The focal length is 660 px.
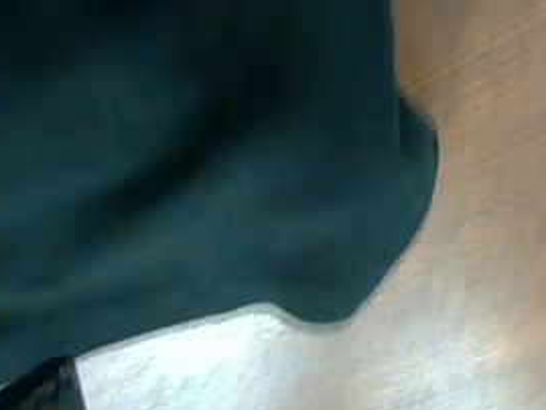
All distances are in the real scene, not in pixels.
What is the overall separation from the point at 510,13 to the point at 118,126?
0.295 ft

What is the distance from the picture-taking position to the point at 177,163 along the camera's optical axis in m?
0.16

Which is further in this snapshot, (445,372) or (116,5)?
(445,372)

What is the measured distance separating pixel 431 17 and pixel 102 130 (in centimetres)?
7.8

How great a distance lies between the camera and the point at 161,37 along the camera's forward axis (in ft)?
0.46

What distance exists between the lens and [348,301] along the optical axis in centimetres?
19.5

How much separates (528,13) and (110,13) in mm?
86

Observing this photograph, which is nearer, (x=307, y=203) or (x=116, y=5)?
(x=116, y=5)

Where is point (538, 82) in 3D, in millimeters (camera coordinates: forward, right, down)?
(140, 59, -27)

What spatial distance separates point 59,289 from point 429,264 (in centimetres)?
10.7

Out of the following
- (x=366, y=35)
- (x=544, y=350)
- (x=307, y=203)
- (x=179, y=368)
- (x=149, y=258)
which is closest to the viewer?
(x=366, y=35)

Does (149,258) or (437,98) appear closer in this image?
(437,98)

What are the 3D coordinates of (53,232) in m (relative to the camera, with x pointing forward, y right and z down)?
(0.183, -0.058, 0.007)

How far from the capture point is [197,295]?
0.654 ft

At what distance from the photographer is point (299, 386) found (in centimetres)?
23.7

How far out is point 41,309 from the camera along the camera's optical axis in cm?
21.1

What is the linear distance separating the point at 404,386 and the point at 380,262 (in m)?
0.07

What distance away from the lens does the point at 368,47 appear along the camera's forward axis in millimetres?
133

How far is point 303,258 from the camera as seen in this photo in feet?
0.59

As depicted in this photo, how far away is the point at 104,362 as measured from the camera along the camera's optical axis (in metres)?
0.24

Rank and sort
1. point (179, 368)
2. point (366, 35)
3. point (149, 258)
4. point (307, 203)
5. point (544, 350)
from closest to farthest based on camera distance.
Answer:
point (366, 35), point (307, 203), point (149, 258), point (544, 350), point (179, 368)

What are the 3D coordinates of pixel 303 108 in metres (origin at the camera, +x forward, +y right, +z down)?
(0.144, 0.007, -0.021)

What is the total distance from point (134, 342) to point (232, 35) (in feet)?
0.41
